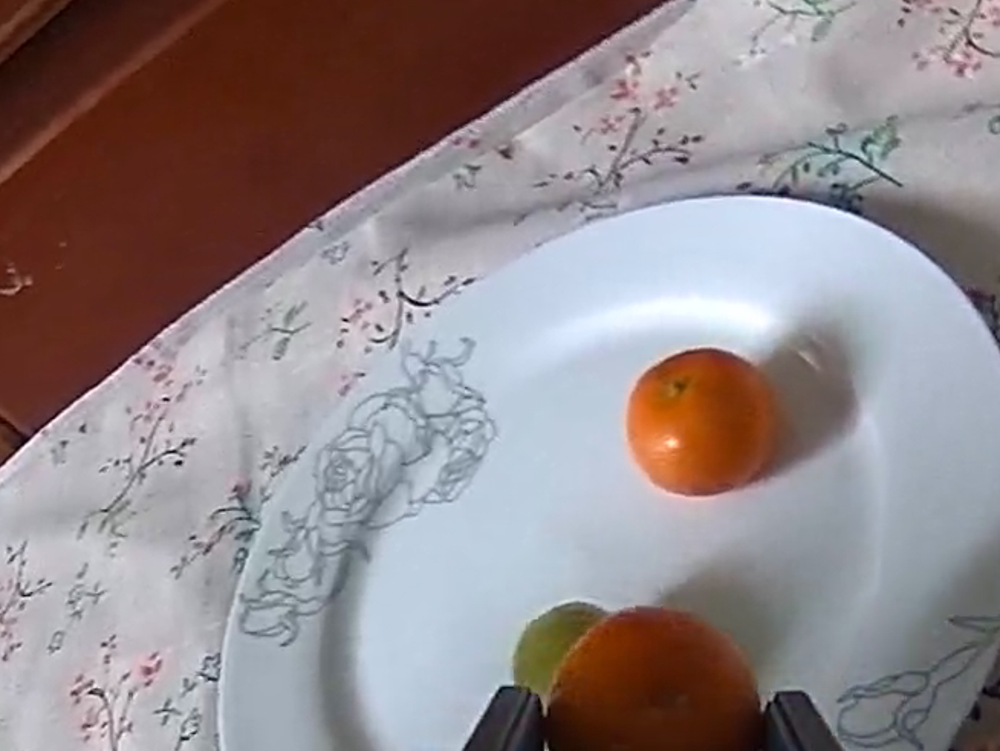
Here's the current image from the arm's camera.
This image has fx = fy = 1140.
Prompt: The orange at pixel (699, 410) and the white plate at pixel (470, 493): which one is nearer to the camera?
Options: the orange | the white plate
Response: the orange

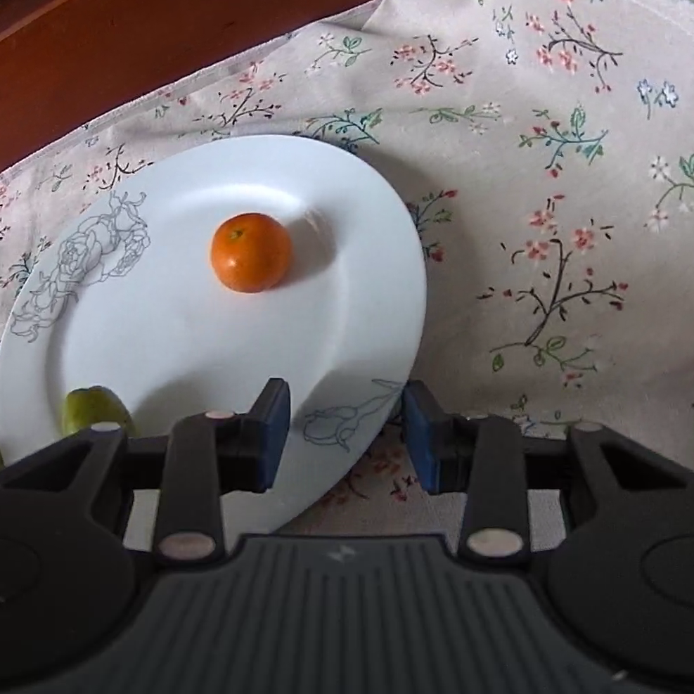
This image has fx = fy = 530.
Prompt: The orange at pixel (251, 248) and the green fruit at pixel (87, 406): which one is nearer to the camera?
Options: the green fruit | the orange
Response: the green fruit

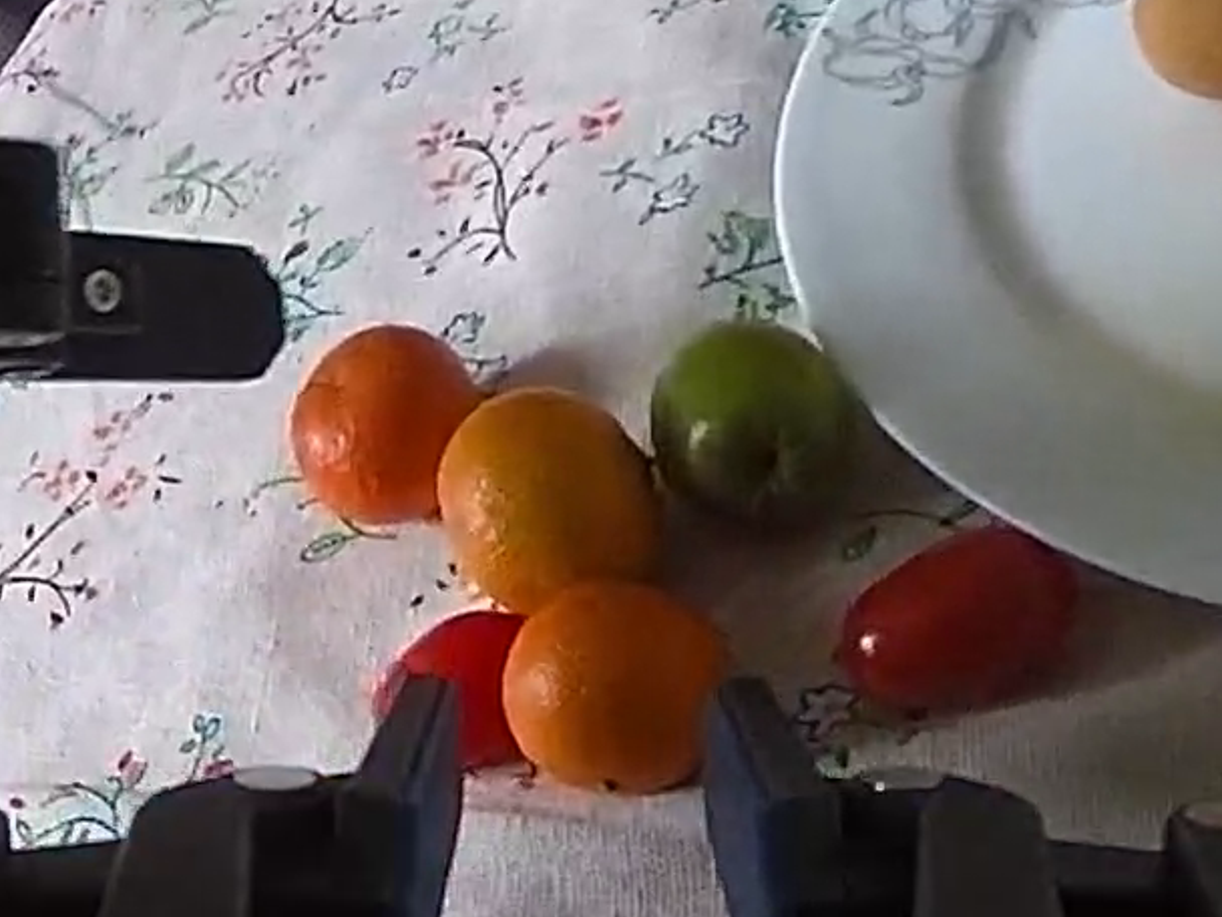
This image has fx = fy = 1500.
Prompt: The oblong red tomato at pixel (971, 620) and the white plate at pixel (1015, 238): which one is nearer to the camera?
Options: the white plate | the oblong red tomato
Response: the oblong red tomato

